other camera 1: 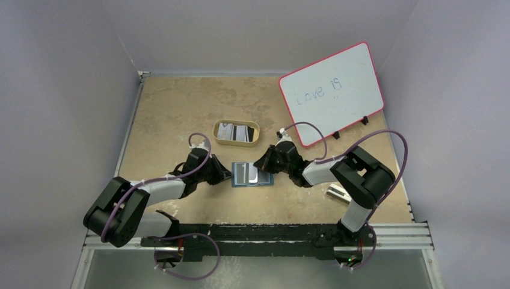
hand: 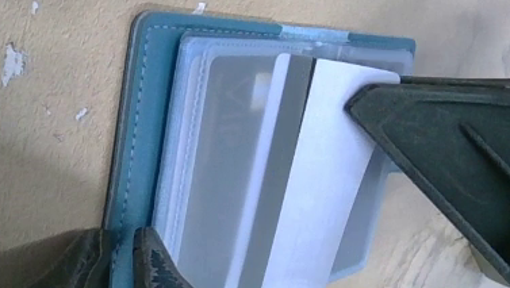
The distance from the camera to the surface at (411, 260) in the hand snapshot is 14.6in.
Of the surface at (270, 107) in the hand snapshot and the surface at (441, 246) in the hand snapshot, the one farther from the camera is the surface at (441, 246) in the hand snapshot.
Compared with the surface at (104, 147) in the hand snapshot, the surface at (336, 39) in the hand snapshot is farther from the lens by 2.8in.
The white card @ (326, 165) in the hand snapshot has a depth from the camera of 8.4in.
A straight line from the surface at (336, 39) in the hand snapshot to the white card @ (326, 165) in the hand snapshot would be 1.7in long.
